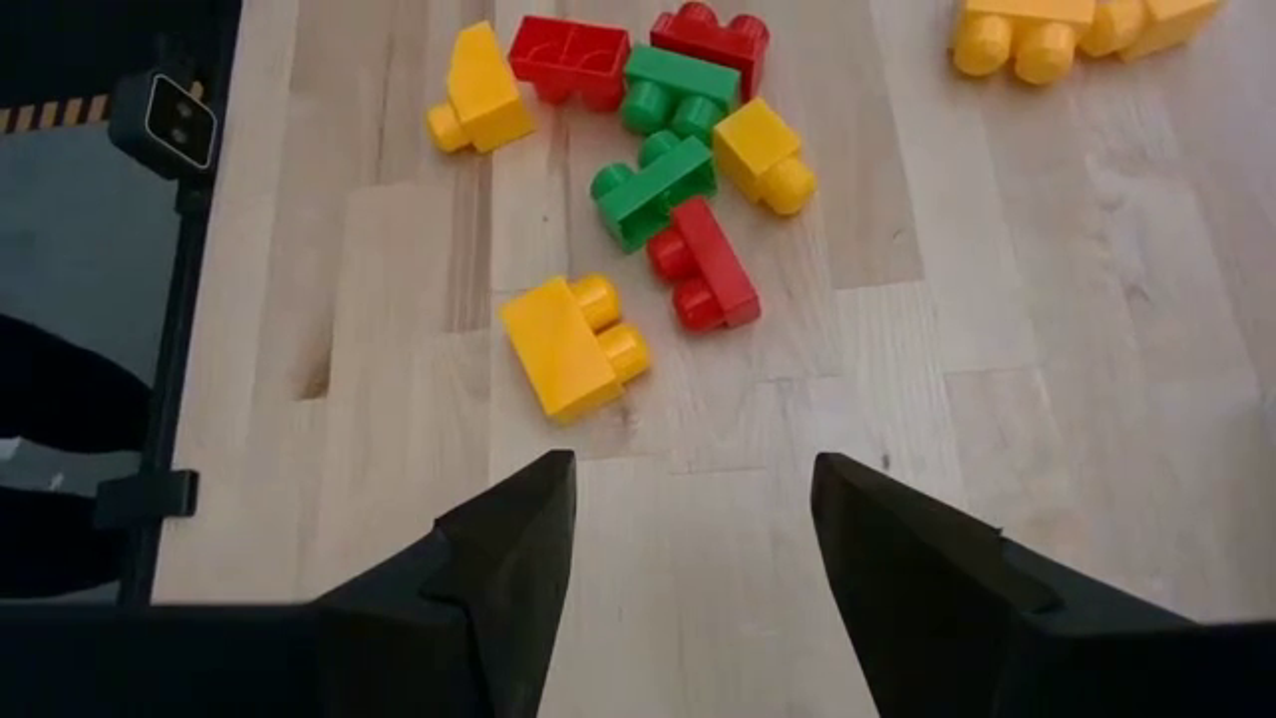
To crop the yellow block at pixel <485, 118> out of the photo while keeping the red block at pixel <688, 250>, which edge should you trim from: bottom or top?
top
From the camera's view, the space between the red block at pixel <688, 250> and the yellow block at pixel <485, 118> lies on which side of the red block at pixel <688, 250>, right or left?
left
